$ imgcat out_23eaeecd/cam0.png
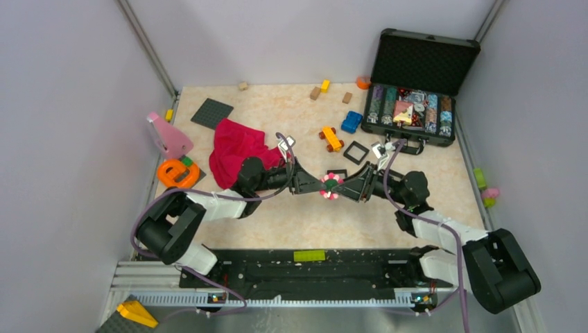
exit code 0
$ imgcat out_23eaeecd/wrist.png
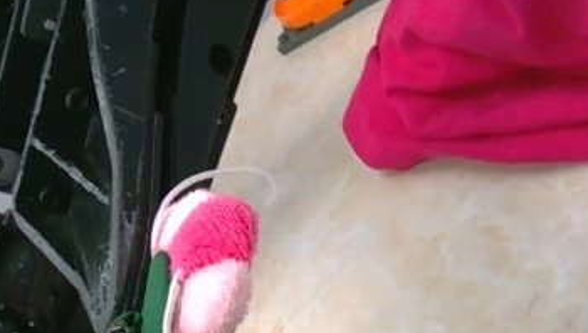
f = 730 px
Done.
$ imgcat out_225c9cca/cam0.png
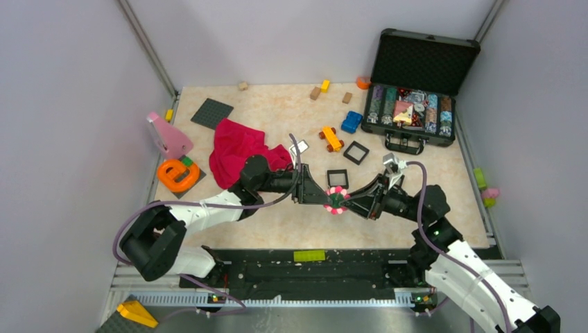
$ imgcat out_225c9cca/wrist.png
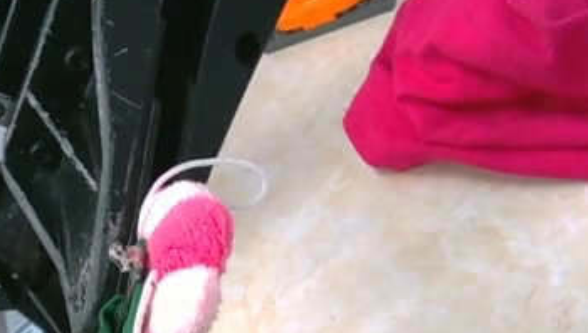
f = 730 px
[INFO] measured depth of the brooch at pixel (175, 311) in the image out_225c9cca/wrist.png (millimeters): 121
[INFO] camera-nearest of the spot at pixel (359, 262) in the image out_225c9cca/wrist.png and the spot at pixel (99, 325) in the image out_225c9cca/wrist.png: spot at pixel (99, 325) in the image out_225c9cca/wrist.png
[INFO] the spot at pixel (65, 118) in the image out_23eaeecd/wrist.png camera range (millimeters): 204
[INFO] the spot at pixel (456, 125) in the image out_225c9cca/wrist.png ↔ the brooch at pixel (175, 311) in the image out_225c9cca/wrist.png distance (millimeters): 369
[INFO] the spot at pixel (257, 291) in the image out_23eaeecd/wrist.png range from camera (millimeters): 491
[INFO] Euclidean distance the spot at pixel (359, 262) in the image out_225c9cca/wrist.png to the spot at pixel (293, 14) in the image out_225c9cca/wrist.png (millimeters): 290
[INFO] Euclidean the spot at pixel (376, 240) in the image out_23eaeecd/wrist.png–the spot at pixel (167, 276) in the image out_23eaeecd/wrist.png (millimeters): 314
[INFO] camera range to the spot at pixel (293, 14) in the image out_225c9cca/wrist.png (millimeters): 679
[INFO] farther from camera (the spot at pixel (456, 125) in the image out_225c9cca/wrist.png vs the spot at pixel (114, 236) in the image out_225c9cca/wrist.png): spot at pixel (456, 125) in the image out_225c9cca/wrist.png
